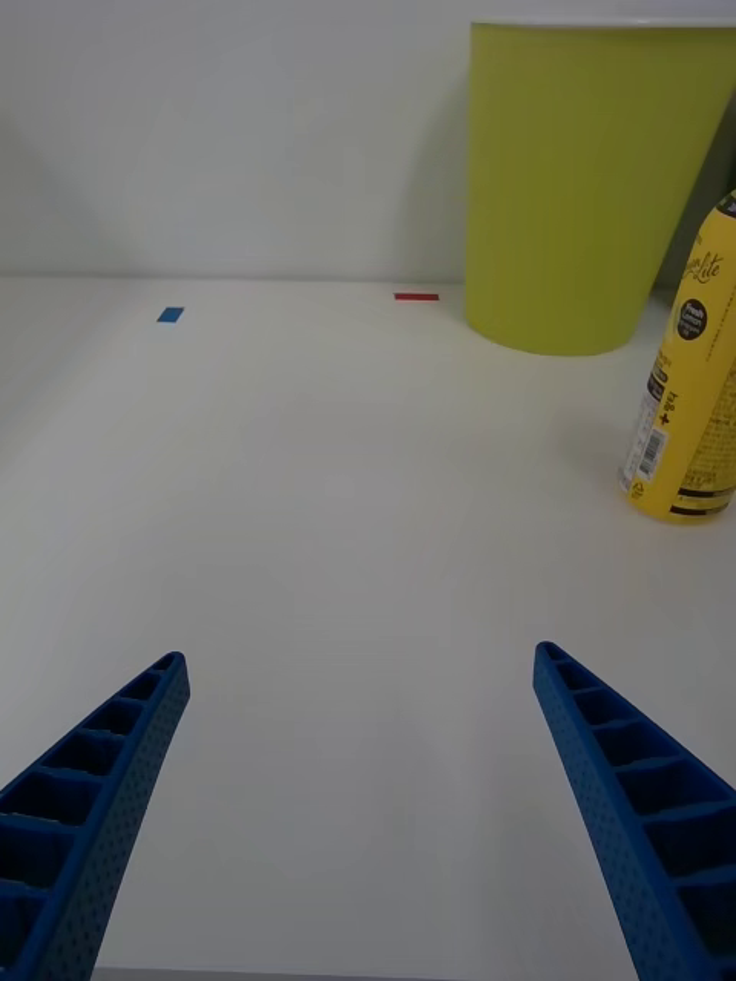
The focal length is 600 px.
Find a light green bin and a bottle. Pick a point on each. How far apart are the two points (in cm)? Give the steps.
Light green bin: at (591, 186), depth: about 42.3 cm
Bottle: at (693, 382), depth: about 30.0 cm
Difference across the image: about 16.2 cm
Depth difference = 42.3 - 30.0 = 12.3 cm
Straight-line distance = sqrt(difference across the image^2 + depth difference^2) = sqrt(16.2^2 + 12.3^2) = 20.3 cm
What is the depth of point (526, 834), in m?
0.216
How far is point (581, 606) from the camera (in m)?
0.299
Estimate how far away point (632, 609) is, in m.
0.297
